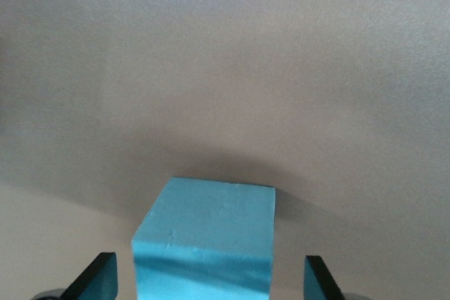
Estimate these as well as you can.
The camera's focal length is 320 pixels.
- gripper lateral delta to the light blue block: Left by 0.2 centimeters
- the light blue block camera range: 13.6 centimeters
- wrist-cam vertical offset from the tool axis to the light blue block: Up by 2.5 centimeters
